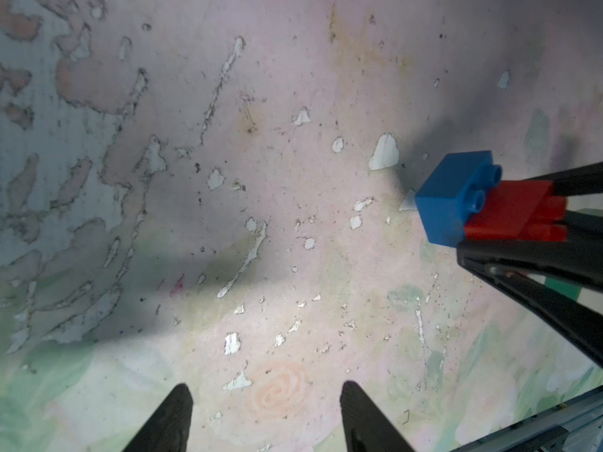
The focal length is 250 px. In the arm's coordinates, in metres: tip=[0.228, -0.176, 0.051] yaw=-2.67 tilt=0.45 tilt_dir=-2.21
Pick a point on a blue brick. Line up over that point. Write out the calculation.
Blue brick: pixel (450, 196)
Where the gripper would land: (235, 327)
Gap right in the picture ~ 0.093 m
Gap up in the picture ~ 0.061 m
Picture right, in the arm's axes = (cos(yaw), sin(yaw)) = (cos(-2.67), sin(-2.67)) = (-0.891, -0.454)
Picture up, in the arm's axes = (-sin(yaw), cos(yaw)) = (0.454, -0.891)
Move = gap right * picture right + gap up * picture up = 0.093 * (-0.891, -0.454) + 0.061 * (0.454, -0.891) = (-0.055, -0.097) m
Goal = tip + move = (0.228, -0.176) + (-0.055, -0.097) = (0.173, -0.273) m
Distance to move = sqrt((-0.055)**2 + (-0.097)**2) = 0.112 m
Lined up before moving (within 0.02 m)? 0.112 >= 0.02, so no
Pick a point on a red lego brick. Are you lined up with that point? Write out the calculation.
Red lego brick: pixel (521, 212)
Where the gripper would land: (235, 327)
Gap right in the picture ~ 0.113 m
Gap up in the picture ~ 0.055 m
Picture right, in the arm's axes = (cos(yaw), sin(yaw)) = (cos(-2.67), sin(-2.67)) = (-0.891, -0.454)
Picture up, in the arm's axes = (-sin(yaw), cos(yaw)) = (0.454, -0.891)
Move = gap right * picture right + gap up * picture up = 0.113 * (-0.891, -0.454) + 0.055 * (0.454, -0.891) = (-0.076, -0.100) m
Goal = tip + move = (0.228, -0.176) + (-0.076, -0.100) = (0.152, -0.276) m
Distance to move = sqrt((-0.076)**2 + (-0.100)**2) = 0.126 m
Lined up (within 0.02 m)? 0.126 >= 0.02, so no
